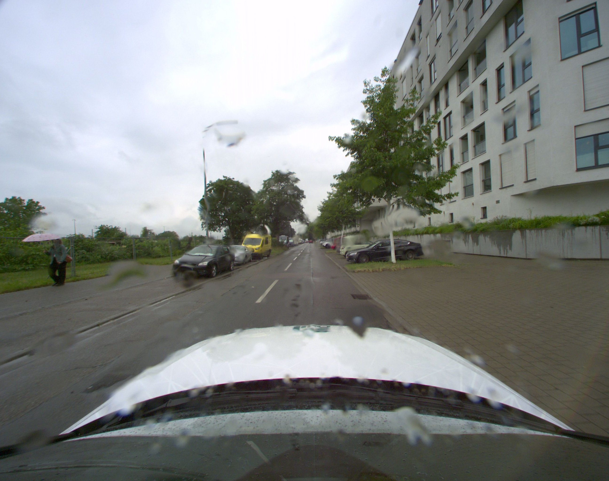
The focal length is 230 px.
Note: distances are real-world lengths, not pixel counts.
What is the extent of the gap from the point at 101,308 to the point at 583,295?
11.5 m

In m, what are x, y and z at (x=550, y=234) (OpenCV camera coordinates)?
(10.77, -0.18, 10.16)

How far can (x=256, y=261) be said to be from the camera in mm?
19056

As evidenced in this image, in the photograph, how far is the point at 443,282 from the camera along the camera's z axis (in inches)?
290

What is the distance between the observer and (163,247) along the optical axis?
2943 cm

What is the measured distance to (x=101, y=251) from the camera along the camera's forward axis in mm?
20505

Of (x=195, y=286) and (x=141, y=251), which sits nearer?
(x=195, y=286)

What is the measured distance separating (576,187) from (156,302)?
21.1m

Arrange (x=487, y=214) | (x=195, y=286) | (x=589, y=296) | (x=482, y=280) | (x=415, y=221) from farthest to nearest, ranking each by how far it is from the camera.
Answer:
(x=415, y=221) → (x=487, y=214) → (x=195, y=286) → (x=482, y=280) → (x=589, y=296)

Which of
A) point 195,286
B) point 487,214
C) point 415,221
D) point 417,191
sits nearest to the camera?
point 195,286

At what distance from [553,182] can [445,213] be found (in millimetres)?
9767

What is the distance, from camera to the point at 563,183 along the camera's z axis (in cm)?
1199

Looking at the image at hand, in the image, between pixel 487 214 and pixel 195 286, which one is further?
pixel 487 214

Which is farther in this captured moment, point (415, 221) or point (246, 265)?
point (415, 221)

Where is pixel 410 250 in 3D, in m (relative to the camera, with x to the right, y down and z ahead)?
(6.30, 0.66, 14.09)

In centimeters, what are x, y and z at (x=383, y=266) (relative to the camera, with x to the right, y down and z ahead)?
(371, 132, 1132)

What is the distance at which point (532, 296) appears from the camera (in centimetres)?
527

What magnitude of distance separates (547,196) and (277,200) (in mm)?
28619

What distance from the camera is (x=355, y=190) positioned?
1000 cm

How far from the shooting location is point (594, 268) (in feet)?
25.4

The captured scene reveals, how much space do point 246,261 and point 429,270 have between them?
1220cm

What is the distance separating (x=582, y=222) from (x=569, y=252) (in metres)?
1.29

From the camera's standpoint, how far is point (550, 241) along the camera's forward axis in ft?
33.4
